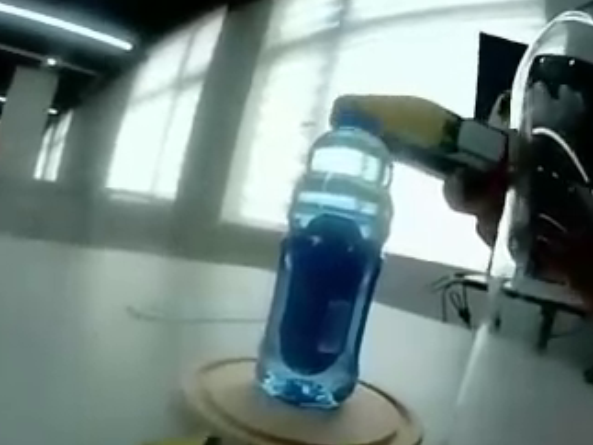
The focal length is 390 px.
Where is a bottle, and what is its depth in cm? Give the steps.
Pixel: (340, 206)
Endpoints: (282, 249), (379, 270)
Span in pixels = √((379 − 282)² + (270 − 249)²) = 99 px
True span ≈ 6.4 cm
Depth = focal length × true span ÷ span in pixels = 390 × 6.4 ÷ 99 = 25.2 cm
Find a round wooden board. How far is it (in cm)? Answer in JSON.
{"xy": [287, 442], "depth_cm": 19.8}
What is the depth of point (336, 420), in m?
0.235
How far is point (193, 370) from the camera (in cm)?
27.5
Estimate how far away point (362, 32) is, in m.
1.763
